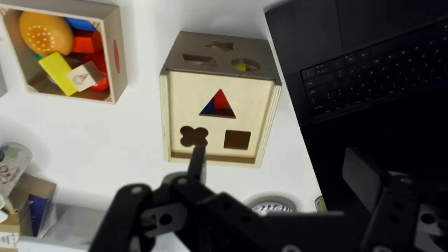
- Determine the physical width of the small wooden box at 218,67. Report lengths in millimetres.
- 133 millimetres
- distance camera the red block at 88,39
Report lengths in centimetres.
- 36.5 centimetres
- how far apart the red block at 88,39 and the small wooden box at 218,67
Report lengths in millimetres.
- 209 millimetres
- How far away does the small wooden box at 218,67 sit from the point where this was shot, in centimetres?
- 29.1 centimetres
